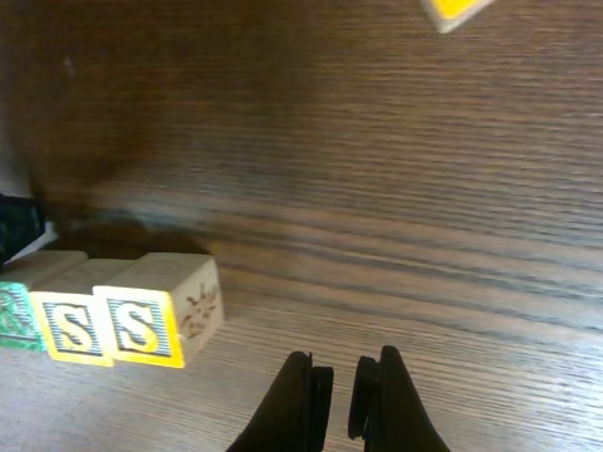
1. The spot at (x=568, y=333) is how far from the camera? Give it in m. Tell me briefly.
0.129m.
2. Could you work out the distance between the spot at (x=474, y=430) and the spot at (x=292, y=160)? Give it in m. Tell me briefly.
Somewhere around 0.121m.
3. What's the z-distance of the spot at (x=331, y=232) from the camera? Give it in m. Answer in a sentence.
It's roughly 0.142m from the lens.
4. please estimate depth for the spot at (x=474, y=430)
Give it in m. Tell me briefly.
0.151m from the camera.
5. Which one is more in the foreground, the spot at (x=121, y=240) or the spot at (x=292, y=160)? Tell me briefly.
Should be the spot at (x=292, y=160).
6. Camera-to-spot at (x=190, y=224) range? Give it in m. Tell me briefly.
About 0.158m.
